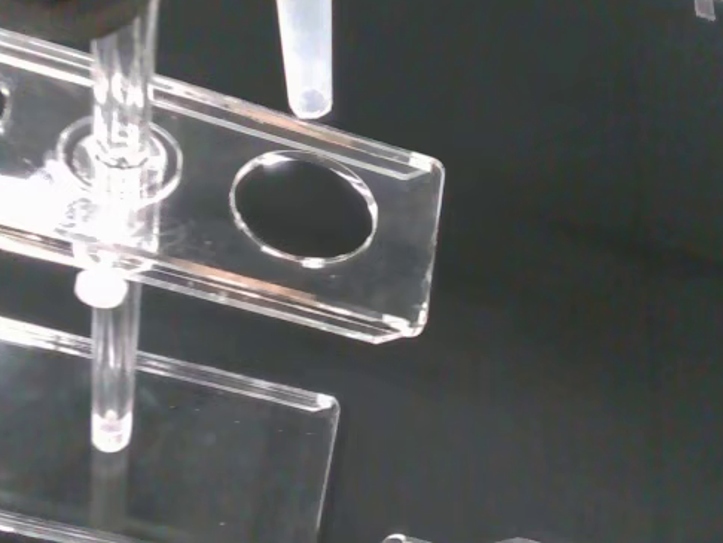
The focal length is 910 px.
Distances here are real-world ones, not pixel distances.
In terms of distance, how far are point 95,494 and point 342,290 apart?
0.641 ft

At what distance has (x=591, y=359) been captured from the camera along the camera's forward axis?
1.696 feet

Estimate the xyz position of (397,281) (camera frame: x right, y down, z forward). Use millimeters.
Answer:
(11, 3, 276)

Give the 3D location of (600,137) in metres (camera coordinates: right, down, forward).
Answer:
(0.171, -0.096, 0.645)

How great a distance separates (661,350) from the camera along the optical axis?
1.751 ft

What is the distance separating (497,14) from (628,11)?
128 mm

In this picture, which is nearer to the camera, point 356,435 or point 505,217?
point 356,435

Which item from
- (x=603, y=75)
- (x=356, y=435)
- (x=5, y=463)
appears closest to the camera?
(x=5, y=463)

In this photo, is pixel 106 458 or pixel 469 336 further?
pixel 469 336

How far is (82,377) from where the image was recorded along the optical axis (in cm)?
43.7

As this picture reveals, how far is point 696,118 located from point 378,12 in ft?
0.835

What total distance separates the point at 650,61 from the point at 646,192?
155 millimetres

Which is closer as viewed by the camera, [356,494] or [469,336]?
[356,494]

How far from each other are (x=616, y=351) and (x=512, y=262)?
8.1 cm

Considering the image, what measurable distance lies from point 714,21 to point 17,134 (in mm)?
668

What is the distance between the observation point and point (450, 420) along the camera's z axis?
469 millimetres

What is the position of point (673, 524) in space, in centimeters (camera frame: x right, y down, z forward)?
(16.1, 13.1, 46.2)

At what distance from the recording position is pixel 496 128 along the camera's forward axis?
62.2cm

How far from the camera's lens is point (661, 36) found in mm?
745

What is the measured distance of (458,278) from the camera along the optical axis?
1.740 ft

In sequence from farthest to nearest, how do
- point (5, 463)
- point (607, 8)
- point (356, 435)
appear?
1. point (607, 8)
2. point (356, 435)
3. point (5, 463)

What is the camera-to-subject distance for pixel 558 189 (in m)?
0.600

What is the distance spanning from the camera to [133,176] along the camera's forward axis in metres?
0.278
